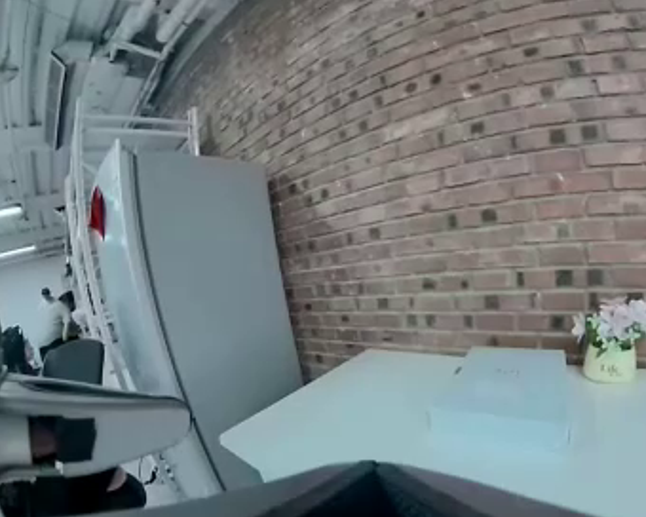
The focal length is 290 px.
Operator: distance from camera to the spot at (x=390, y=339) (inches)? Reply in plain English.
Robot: The spot at (x=390, y=339) has a depth from the camera of 35.8 inches.
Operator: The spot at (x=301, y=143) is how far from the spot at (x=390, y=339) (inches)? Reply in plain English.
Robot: The distance from the spot at (x=390, y=339) to the spot at (x=301, y=143) is 31.3 inches.
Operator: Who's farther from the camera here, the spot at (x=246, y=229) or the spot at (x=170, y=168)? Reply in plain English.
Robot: For the spot at (x=246, y=229) versus the spot at (x=170, y=168), the deeper object is the spot at (x=246, y=229).
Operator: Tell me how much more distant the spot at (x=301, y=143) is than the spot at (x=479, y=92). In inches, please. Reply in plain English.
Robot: Subtracting the depth of the spot at (x=479, y=92) from that of the spot at (x=301, y=143) gives 17.4 inches.
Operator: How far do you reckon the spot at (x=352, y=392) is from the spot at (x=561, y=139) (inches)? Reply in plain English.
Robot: A string stretched from the spot at (x=352, y=392) to the spot at (x=561, y=139) would measure 32.3 inches.
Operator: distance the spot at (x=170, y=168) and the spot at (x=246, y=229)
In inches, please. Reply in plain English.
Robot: A string stretched from the spot at (x=170, y=168) to the spot at (x=246, y=229) would measure 12.7 inches.
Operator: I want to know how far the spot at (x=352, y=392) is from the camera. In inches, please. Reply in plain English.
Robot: From the viewpoint of this photo, the spot at (x=352, y=392) is 26.3 inches away.
